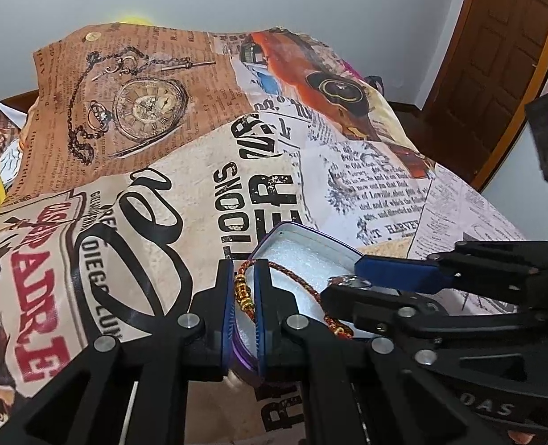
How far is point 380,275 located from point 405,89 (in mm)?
2154

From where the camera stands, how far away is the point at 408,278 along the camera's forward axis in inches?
5.36

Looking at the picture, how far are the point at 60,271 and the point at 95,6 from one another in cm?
126.1

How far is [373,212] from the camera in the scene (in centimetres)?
24.2

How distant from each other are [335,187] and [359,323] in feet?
0.53

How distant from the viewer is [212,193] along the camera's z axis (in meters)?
0.22

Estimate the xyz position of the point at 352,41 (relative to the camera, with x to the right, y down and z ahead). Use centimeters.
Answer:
(49.9, -105.0, 131.7)

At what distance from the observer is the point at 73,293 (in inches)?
5.37

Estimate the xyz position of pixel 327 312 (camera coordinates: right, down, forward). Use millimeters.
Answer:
(28, 47, 137)

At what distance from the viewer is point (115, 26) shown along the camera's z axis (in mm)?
411

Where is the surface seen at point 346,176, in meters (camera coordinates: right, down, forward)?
(0.073, -0.045, 0.265)

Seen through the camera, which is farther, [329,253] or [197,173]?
[197,173]

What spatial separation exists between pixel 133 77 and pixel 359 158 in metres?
0.39

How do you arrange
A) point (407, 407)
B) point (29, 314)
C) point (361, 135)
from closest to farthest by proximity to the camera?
1. point (407, 407)
2. point (29, 314)
3. point (361, 135)

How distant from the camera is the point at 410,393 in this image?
57 mm

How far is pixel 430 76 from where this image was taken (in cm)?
166.4

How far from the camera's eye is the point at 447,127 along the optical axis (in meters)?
1.66

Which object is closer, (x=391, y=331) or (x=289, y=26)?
(x=391, y=331)

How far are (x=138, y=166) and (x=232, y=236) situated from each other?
22.9 centimetres

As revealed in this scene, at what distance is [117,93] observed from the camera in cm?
35.6

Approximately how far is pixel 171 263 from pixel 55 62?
0.47 metres

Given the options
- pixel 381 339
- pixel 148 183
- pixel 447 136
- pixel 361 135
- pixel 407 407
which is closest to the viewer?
pixel 407 407

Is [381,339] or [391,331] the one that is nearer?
[381,339]
